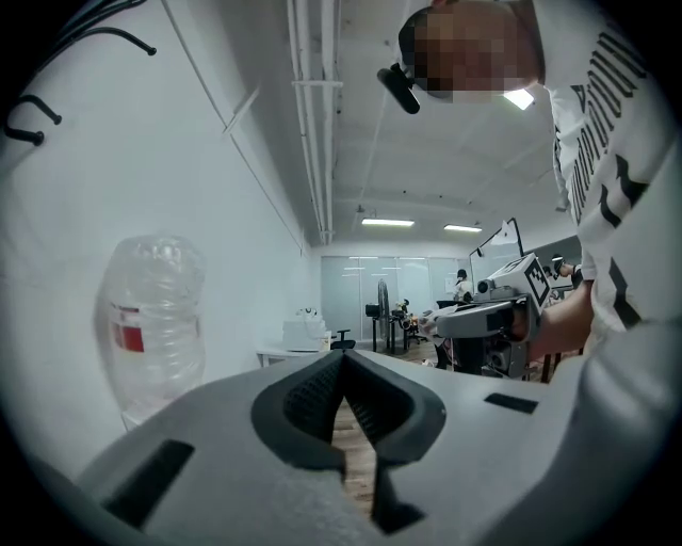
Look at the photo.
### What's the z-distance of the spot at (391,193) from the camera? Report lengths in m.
about 3.356 m

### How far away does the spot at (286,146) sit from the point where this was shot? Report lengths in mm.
about 1805 mm

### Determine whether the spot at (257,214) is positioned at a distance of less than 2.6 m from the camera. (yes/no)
yes

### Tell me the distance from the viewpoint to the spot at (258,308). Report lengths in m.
about 1.289 m

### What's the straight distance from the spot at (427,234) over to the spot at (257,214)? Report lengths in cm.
about 436.3 cm

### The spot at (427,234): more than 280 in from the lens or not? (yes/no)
no

